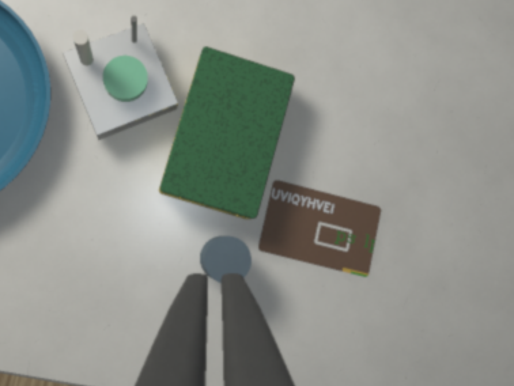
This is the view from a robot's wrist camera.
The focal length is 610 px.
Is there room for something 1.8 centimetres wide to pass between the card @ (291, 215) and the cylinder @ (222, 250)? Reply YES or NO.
NO
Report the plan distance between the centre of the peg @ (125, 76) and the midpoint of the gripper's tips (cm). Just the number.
12.1
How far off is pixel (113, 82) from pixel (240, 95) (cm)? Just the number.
8.8
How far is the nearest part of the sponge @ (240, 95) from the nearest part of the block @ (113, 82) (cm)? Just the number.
0.4
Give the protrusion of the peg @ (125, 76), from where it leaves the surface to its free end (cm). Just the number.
1.1
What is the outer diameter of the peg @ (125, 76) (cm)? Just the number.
3.1
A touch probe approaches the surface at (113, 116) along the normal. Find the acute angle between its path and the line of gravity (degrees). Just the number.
0
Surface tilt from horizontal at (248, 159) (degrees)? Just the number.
0
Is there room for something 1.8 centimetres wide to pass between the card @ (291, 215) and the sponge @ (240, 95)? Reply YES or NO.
NO
